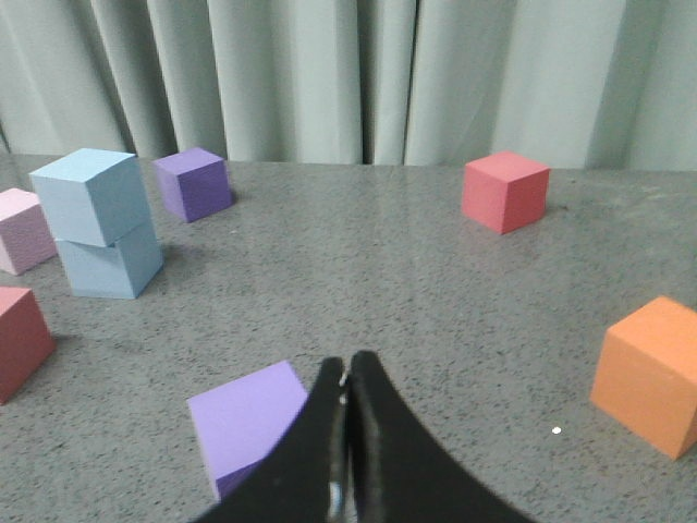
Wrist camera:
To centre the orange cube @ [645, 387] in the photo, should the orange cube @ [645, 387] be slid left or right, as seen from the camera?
left
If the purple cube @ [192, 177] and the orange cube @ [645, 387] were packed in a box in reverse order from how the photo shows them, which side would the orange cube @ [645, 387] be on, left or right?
left
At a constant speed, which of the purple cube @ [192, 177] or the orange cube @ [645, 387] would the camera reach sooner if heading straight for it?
the orange cube
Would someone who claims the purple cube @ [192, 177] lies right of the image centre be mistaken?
yes
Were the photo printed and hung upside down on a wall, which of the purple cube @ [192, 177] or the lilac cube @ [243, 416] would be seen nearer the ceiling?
the lilac cube
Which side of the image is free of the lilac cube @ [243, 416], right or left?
right
